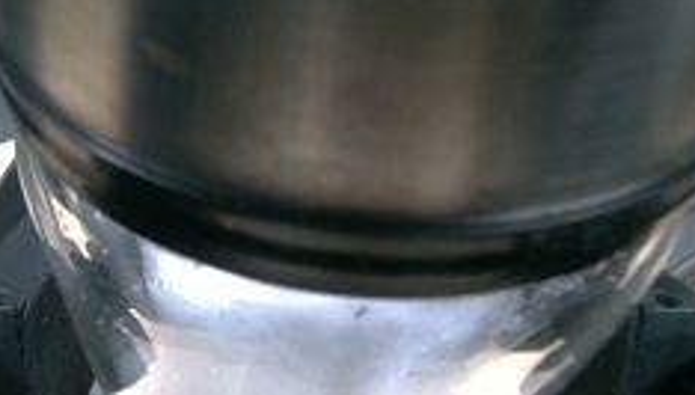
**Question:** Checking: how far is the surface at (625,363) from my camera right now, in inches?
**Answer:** Measured from the camera, the surface at (625,363) is 3 inches away.

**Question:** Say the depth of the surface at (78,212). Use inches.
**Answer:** The z-distance from the camera to the surface at (78,212) is 2 inches.

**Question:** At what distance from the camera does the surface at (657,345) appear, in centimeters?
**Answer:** The distance between the lens and the surface at (657,345) is 8 centimeters.

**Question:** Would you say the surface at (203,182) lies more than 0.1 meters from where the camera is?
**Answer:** no

